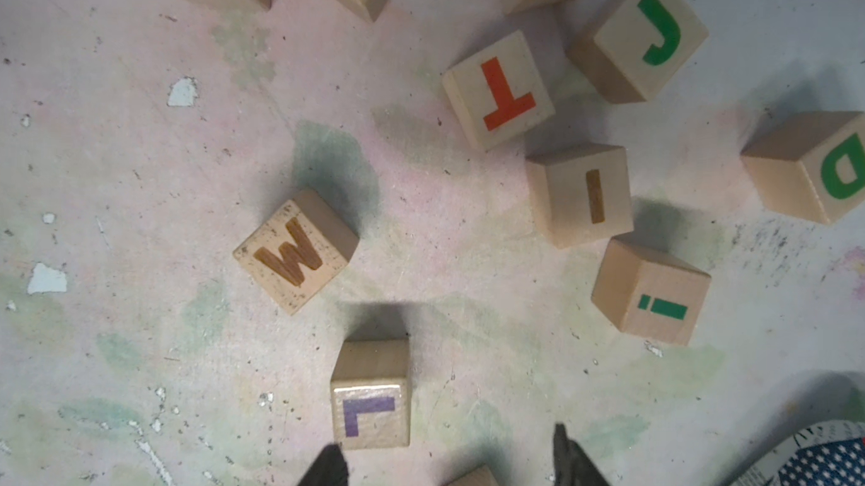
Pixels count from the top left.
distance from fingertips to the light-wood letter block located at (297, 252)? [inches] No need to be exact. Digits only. 3
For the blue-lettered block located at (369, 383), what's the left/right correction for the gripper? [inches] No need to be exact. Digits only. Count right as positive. -1
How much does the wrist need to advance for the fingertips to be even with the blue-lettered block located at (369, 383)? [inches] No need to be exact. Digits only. 2
